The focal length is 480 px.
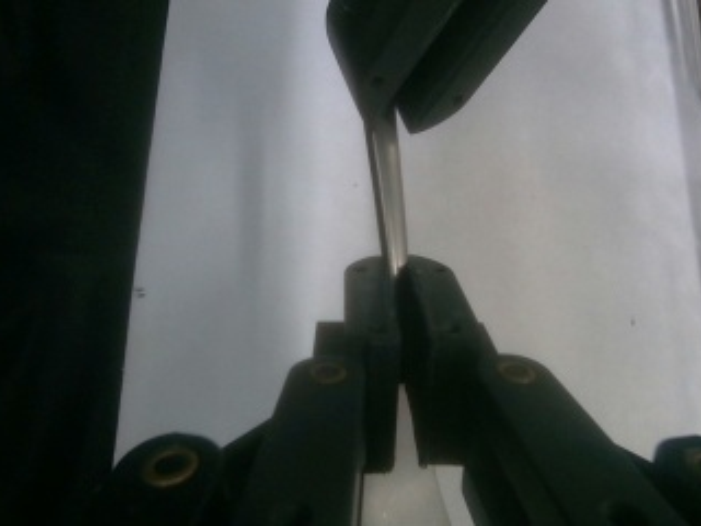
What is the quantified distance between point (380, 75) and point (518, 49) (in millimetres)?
149

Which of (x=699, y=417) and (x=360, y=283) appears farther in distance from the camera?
(x=699, y=417)

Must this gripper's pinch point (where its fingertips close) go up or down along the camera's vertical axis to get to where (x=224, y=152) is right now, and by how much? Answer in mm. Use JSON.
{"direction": "up", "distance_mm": 42}

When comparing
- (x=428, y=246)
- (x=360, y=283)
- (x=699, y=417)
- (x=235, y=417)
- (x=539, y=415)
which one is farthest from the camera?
(x=699, y=417)

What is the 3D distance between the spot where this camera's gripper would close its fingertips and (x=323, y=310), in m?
0.04

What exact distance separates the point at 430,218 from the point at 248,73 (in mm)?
81

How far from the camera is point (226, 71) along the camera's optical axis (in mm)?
158

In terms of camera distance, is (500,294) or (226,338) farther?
(500,294)

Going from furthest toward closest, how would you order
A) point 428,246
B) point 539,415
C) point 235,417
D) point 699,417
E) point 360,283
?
point 699,417
point 428,246
point 235,417
point 360,283
point 539,415

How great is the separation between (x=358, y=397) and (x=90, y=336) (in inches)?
3.85

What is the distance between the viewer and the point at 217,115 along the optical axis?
154mm

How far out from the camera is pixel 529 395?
64 mm

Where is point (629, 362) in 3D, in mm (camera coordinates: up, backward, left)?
(-41, -193, -114)

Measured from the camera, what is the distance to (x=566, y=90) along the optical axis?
0.21m

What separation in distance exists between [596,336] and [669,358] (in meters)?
0.04

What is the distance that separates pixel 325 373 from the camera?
6.9 cm

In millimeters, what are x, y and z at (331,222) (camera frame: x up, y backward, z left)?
(14, -160, 6)

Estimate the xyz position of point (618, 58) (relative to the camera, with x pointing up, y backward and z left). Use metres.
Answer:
(0.100, -0.231, -0.131)

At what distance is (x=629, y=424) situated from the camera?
187 millimetres

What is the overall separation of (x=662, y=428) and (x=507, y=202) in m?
0.11

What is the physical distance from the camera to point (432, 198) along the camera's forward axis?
17.6cm

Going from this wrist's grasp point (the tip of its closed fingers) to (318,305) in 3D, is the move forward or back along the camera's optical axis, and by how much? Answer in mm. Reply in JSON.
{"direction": "forward", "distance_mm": 40}

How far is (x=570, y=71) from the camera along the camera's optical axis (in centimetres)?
21.7

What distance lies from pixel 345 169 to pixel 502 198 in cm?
6.6

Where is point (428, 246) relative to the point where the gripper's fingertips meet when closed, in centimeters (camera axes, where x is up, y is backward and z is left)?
(1.3, -5.9, -1.9)

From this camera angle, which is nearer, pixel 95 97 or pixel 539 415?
pixel 539 415

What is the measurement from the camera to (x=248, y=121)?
0.16 m
